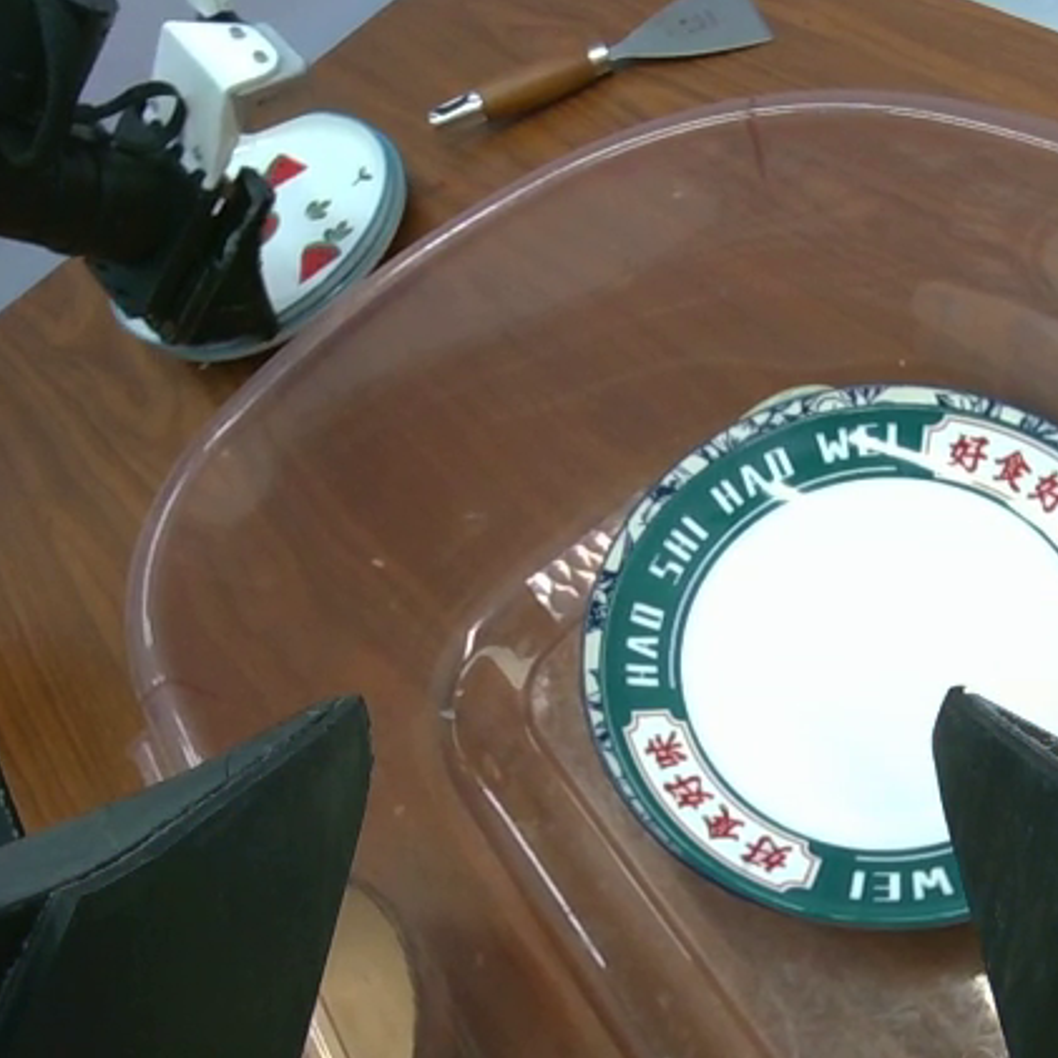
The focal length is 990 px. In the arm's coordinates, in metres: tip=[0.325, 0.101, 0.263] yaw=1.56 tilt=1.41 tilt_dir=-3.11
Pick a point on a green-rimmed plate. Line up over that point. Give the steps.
Green-rimmed plate: at (870, 549)
Spot straight below the gripper: (852, 977)
Gap right in the image ≈ 0.027 m
Gap up in the image ≈ 0.146 m
Image right, in the arm's axes = (cos(yaw), sin(yaw)) = (cos(1.56), sin(1.56)) = (0.011, 1.000)
Image up, in the arm's axes = (-sin(yaw), cos(yaw)) = (-1.000, 0.011)
Move = gap right * image right + gap up * image up = 0.027 * (0.011, 1.000) + 0.146 * (-1.000, 0.011) = (-0.146, 0.029) m
Target = tip + move = (0.325, 0.101) + (-0.146, 0.029) = (0.179, 0.130) m
Distance to move = sqrt((-0.146)^2 + 0.029^2) = 0.149 m
Lined up already (within 0.02 m)? 0.149 >= 0.02, so no
